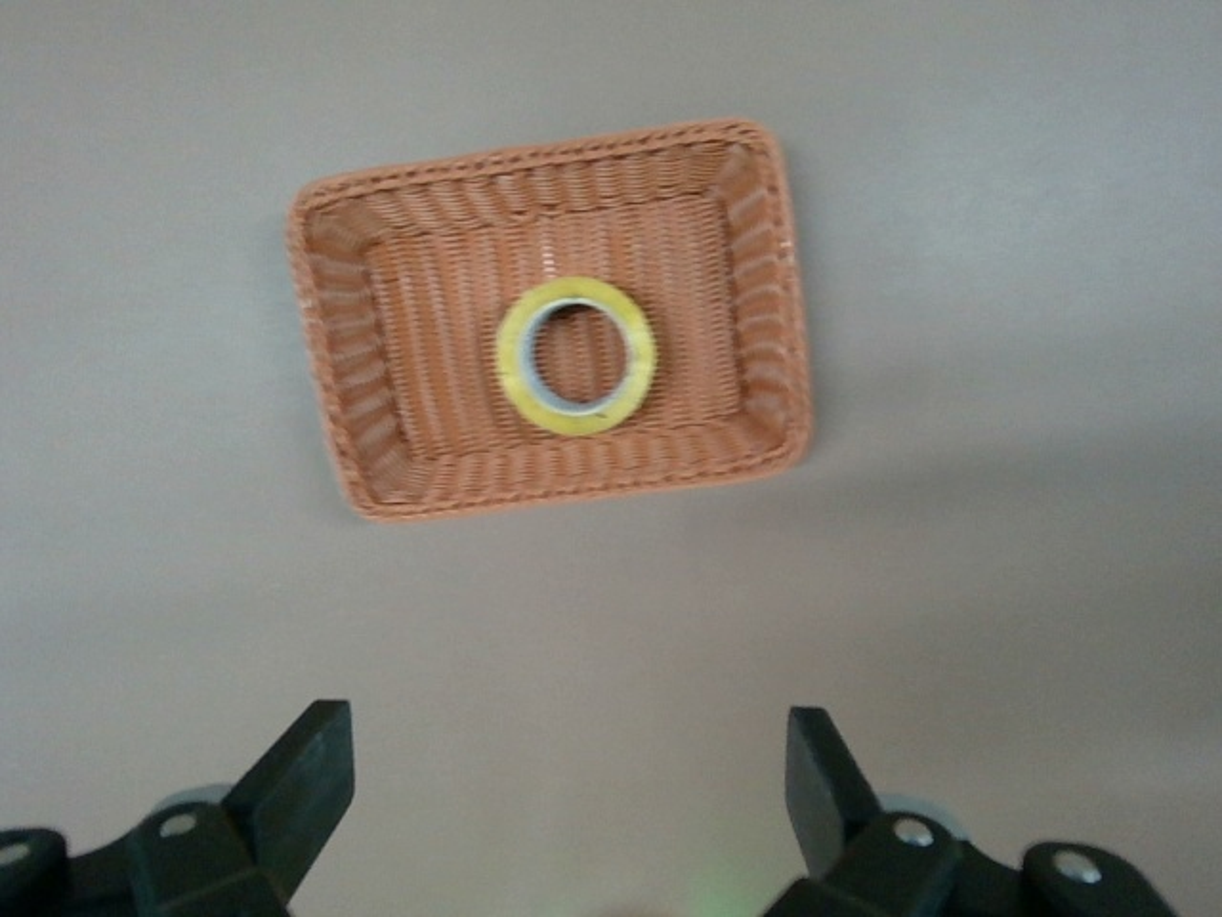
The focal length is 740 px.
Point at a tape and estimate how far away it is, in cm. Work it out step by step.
Location: (569, 419)
Opposite edges: (497, 356), (655, 356)
Size in pixels = 655 - 497 = 158 px
True size ≈ 11.4 cm
Distance from the camera = focal length · true size / size in pixels = 740 · 11.4 / 158 = 53.4 cm
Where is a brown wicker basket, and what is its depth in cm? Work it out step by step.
Location: (413, 256)
Opposite edges: (312, 358), (798, 289)
Size in pixels = √((798 - 312)² + (358 - 289)²) = 491 px
True size ≈ 34.3 cm
Distance from the camera = focal length · true size / size in pixels = 740 · 34.3 / 491 = 51.7 cm
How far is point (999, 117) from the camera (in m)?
0.547
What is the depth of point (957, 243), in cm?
56.4
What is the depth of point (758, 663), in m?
0.628
